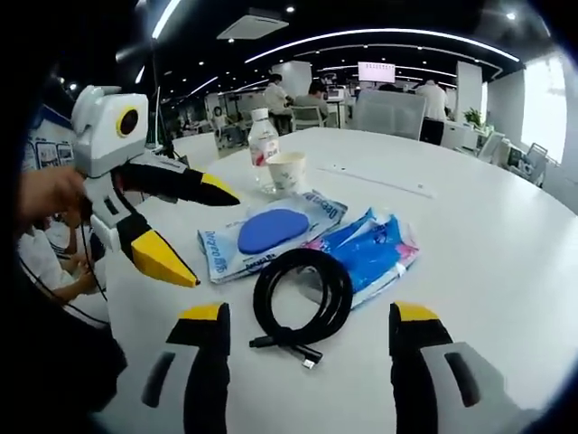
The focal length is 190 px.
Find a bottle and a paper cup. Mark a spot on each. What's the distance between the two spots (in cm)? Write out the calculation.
Bottle: pixel (264, 136), depth: about 34.2 cm
Paper cup: pixel (285, 165), depth: about 32.0 cm
Offset in the image plane: about 8.3 cm
Depth offset = 34.2 - 32.0 = 2.2 cm
Straight-line distance = sqrt(offset in the image plane^2 + depth offset^2) = sqrt(8.3^2 + 2.2^2) = 8.6 cm
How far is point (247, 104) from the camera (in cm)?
465.5
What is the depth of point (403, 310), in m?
0.09
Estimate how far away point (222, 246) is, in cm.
27.3
